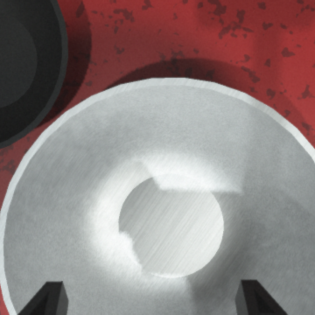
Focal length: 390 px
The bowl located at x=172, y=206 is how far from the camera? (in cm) 21.7
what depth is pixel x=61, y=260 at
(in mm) 202
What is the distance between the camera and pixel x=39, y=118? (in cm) 19.0
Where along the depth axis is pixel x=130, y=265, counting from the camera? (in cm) 22.0
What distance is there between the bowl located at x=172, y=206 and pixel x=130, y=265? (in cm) 4.1
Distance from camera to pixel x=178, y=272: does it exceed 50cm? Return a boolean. False
